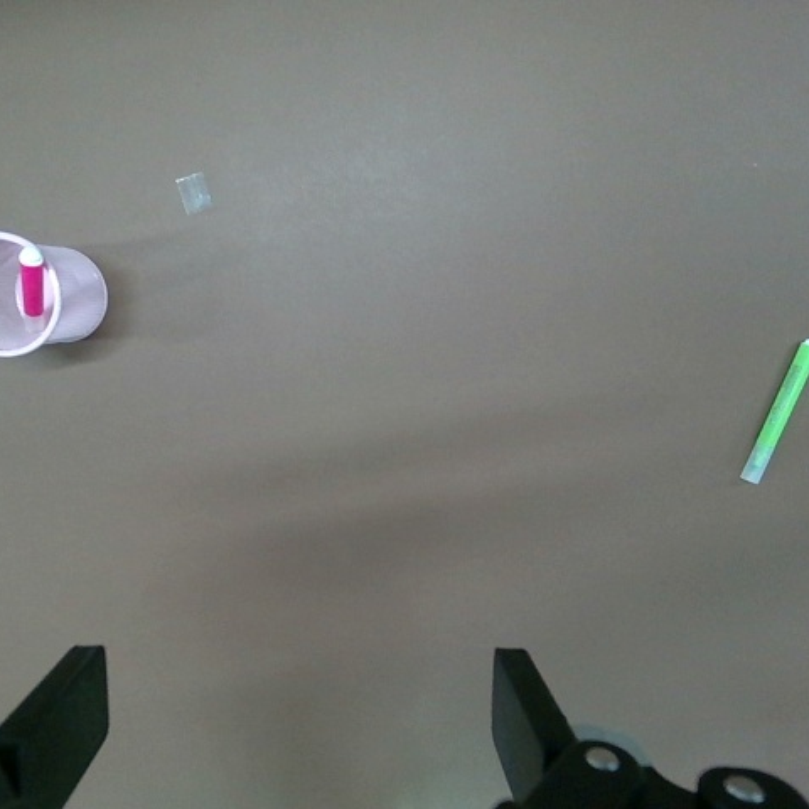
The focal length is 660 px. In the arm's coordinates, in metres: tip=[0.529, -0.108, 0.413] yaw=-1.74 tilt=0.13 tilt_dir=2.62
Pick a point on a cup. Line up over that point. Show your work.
Cup: pixel (83, 299)
Spot straight below the gripper: (352, 385)
Gap right in the picture ≈ -0.213 m
Gap up in the picture ≈ 0.080 m
Picture right, in the arm's axes = (cos(yaw), sin(yaw)) = (cos(-1.74), sin(-1.74)) = (-0.168, -0.986)
Picture up, in the arm's axes = (-sin(yaw), cos(yaw)) = (0.986, -0.168)
Move = gap right × picture right + gap up × picture up = -0.213 × (-0.168, -0.986) + 0.080 × (0.986, -0.168) = (0.115, 0.197) m
Goal = tip + move = (0.529, -0.108) + (0.115, 0.197) = (0.644, 0.089) m
Length of the move = √(0.115² + 0.197²) = 0.228 m
Lined up before the move (within 0.02 m)? 0.228 ≥ 0.02, so no
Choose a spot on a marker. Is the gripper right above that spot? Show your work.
Marker: pixel (31, 283)
Spot straight below the gripper: (352, 385)
Gap right in the picture ≈ -0.234 m
Gap up in the picture ≈ 0.094 m
Picture right, in the arm's axes = (cos(yaw), sin(yaw)) = (cos(-1.74), sin(-1.74)) = (-0.168, -0.986)
Picture up, in the arm's axes = (-sin(yaw), cos(yaw)) = (0.986, -0.168)
Move = gap right × picture right + gap up × picture up = -0.234 × (-0.168, -0.986) + 0.094 × (0.986, -0.168) = (0.132, 0.215) m
Goal = tip + move = (0.529, -0.108) + (0.132, 0.215) = (0.661, 0.107) m
Length of the move = √(0.132² + 0.215²) = 0.252 m
Lined up (within 0.02 m)? 0.252 ≥ 0.02, so no
